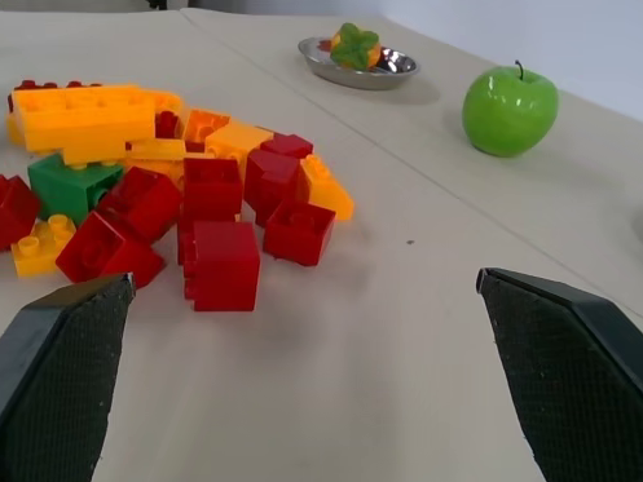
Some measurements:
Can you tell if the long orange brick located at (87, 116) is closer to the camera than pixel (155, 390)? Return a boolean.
false
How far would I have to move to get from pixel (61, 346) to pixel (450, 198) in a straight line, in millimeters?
336
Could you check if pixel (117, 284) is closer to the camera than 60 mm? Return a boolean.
false
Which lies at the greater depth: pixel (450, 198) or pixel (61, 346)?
pixel (450, 198)
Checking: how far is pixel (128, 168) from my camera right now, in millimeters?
276
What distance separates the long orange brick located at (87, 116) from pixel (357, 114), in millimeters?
295
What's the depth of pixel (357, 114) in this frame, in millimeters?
496
